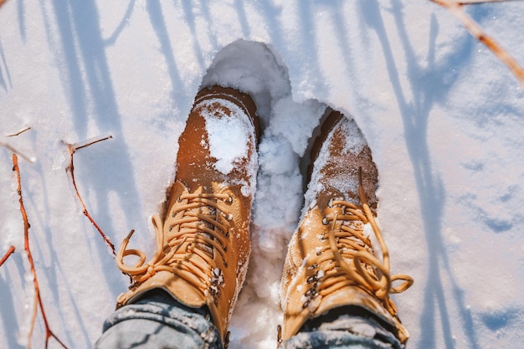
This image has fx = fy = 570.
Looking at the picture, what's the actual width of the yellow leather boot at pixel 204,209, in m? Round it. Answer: Approx. 0.10 metres
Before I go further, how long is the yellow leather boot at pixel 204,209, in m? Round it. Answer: Approx. 0.26 metres
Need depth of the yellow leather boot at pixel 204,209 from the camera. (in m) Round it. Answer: Approx. 0.68 metres
